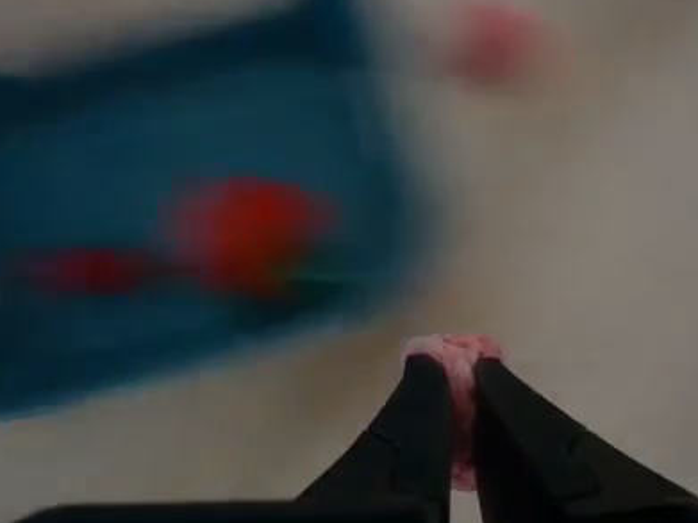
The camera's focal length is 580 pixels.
For this image, determine the depth of the point at (466,431). Roughly is fine. Tell me briefly.
It's roughly 4 inches from the lens.
i need the depth for the point at (629,159)
Roughly is fine. Tell me briefly.
The depth is 8 inches.
From where this photo was taken, how far away is the point at (93,231)? Roughly is fine. Tell me briefly.
Somewhere near 9 inches.
Checking: how far is the point at (111,127) from my camera right now? Roughly is fine. Tell me briefly.
Roughly 9 inches from the viewpoint.
Estimate how far the point at (54,54) lies from the point at (547,34) in the physical scene. Roughly is fine. Tell me briefly.
About 7 inches, straight-line.
Can you tell how far the point at (547,34) is from the camera? Roughly is fine. Tell me briefly.
It's about 8 inches away.
